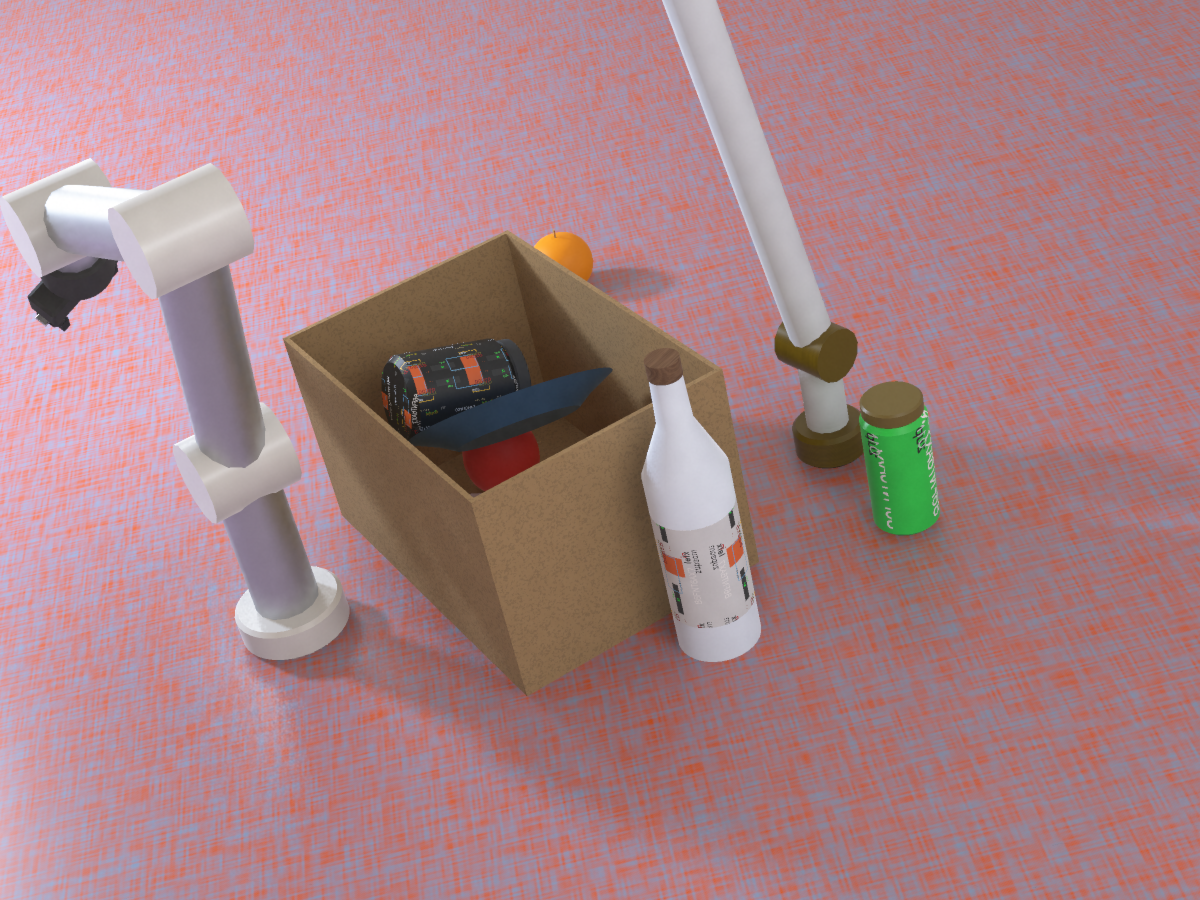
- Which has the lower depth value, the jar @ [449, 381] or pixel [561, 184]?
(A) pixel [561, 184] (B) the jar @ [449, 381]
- B
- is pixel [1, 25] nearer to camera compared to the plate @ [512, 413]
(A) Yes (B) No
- B
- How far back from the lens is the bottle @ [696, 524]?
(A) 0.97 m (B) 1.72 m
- B
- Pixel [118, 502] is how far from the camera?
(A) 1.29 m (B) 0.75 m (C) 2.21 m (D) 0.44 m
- C
